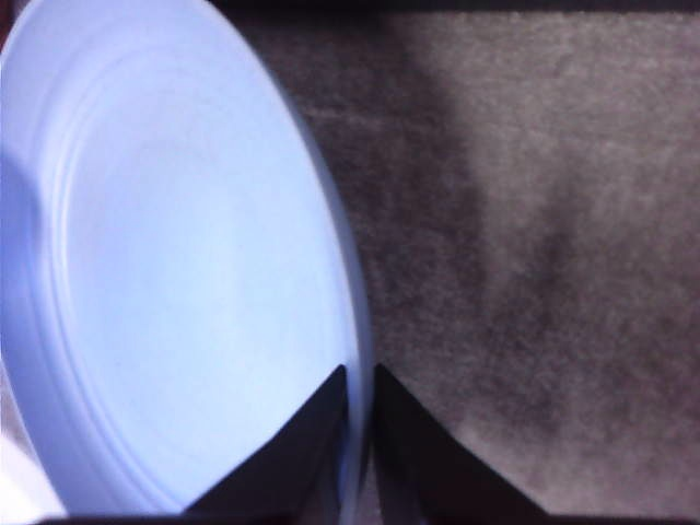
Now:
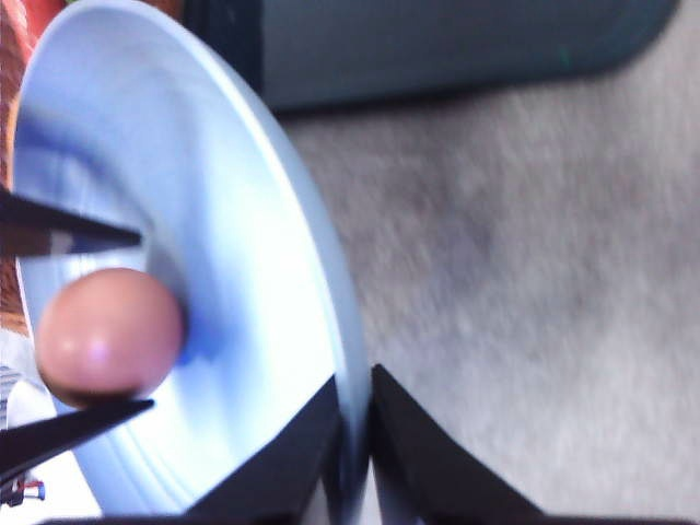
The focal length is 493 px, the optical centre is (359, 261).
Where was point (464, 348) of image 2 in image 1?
hidden
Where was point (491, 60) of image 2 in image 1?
out of view
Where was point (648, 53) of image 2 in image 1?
out of view
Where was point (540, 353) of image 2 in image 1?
[545, 475]
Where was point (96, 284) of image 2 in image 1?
out of view
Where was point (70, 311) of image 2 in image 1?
out of view
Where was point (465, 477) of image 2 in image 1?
on the gripper
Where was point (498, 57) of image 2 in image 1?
out of view
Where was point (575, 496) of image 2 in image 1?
out of view
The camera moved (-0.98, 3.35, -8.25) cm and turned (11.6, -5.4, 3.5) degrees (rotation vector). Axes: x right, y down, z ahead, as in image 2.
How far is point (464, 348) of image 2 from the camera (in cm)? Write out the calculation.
In image 1: hidden, so can't triangulate
Depth ≈ 19.7 cm
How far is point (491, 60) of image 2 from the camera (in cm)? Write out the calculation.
In image 1: out of view, so can't triangulate
Depth ≈ 18.7 cm
